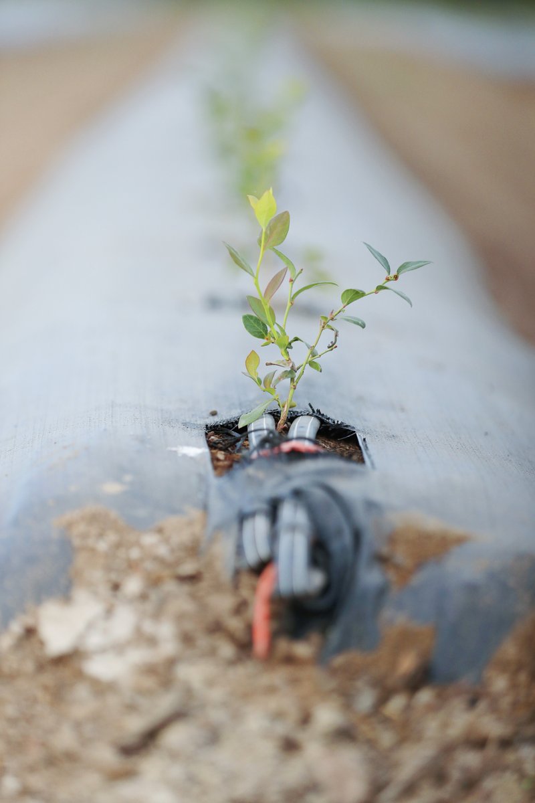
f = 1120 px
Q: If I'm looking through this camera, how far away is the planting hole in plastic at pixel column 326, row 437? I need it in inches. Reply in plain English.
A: Close to 29.1 inches.
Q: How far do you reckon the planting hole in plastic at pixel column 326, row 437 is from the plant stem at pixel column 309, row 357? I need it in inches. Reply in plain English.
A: It's about 2.9 inches.
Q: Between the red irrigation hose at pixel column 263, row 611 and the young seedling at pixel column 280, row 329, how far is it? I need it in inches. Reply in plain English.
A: Somewhere around 7.6 inches.
